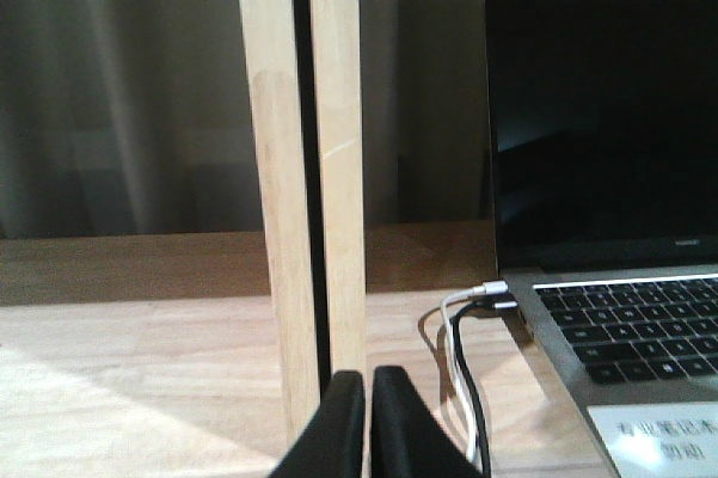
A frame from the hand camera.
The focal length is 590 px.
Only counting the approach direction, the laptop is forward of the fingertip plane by 36.9 centimetres.
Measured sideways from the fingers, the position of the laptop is 20.7 centimetres right.
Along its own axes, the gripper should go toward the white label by 16.6 centimetres right and 12.8 centimetres down.
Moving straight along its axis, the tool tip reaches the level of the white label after 14.9 centimetres.
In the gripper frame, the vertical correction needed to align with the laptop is 1.8 centimetres up.
